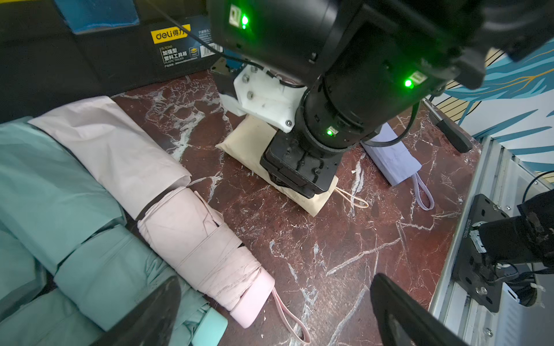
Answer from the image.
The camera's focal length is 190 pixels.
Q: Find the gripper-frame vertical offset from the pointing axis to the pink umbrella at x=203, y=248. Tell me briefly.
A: Move the gripper 7.1 cm down.
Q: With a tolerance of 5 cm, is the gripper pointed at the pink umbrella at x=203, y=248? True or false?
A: False.
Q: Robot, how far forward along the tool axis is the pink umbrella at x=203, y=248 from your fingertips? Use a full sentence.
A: The axial distance from the jaws to the pink umbrella at x=203, y=248 is 8.5 cm.
